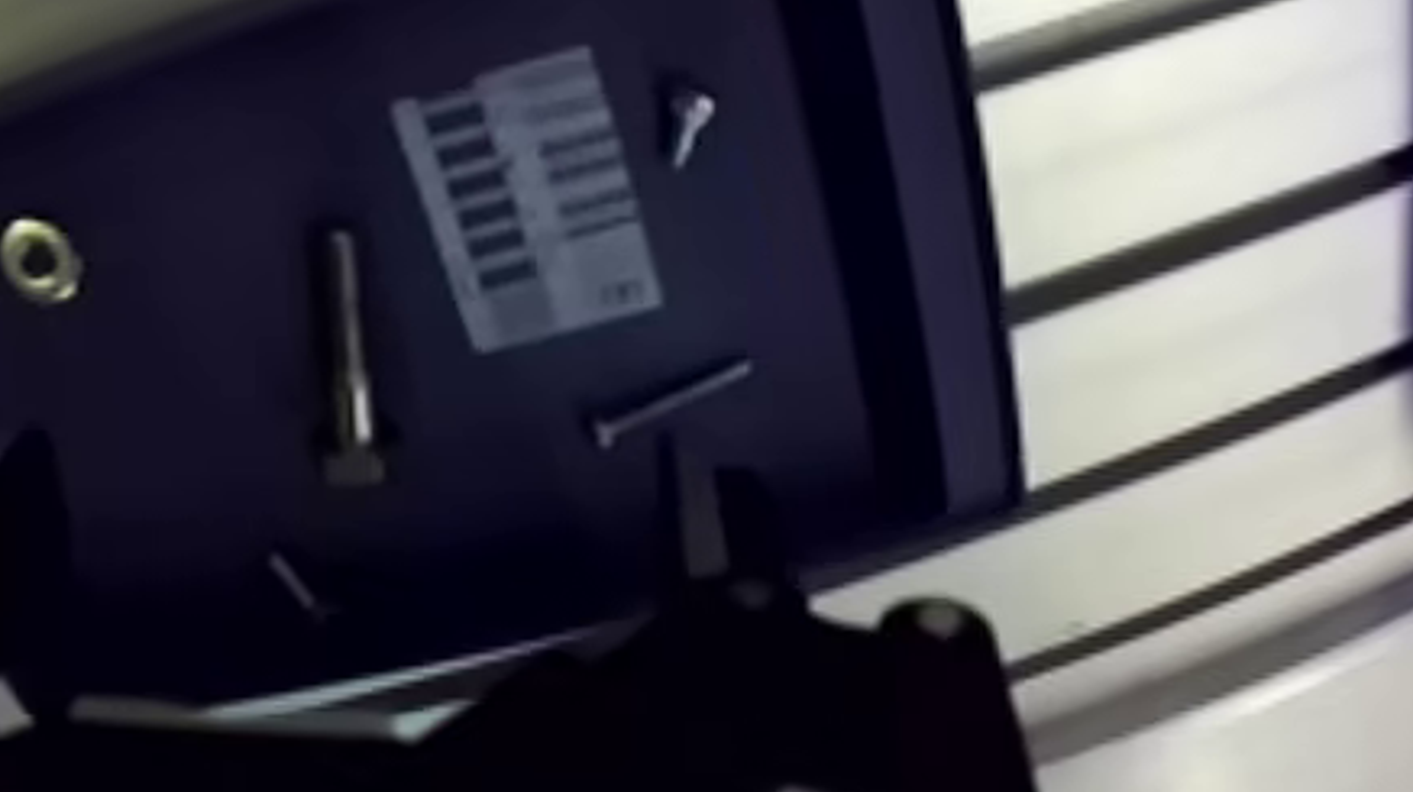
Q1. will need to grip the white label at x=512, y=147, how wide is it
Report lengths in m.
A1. 0.035 m

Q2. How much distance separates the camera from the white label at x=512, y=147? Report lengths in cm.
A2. 21.2 cm

